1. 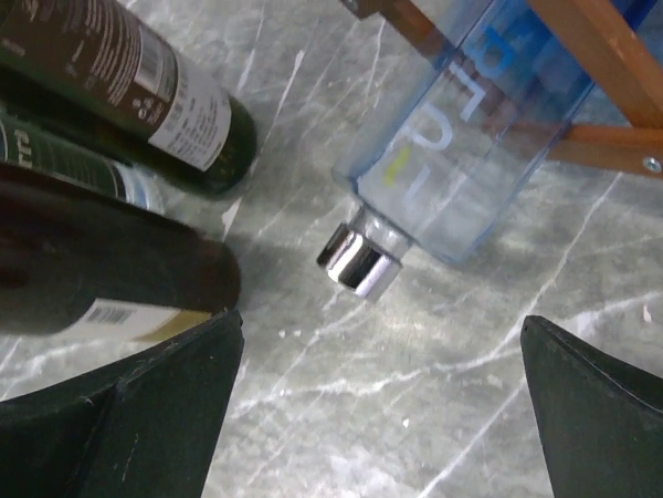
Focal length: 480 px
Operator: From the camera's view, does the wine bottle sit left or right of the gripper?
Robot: left
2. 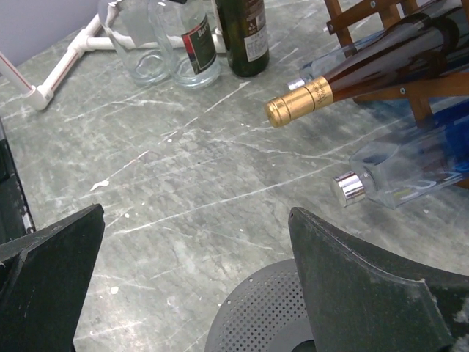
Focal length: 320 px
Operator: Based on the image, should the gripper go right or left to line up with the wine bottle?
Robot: right
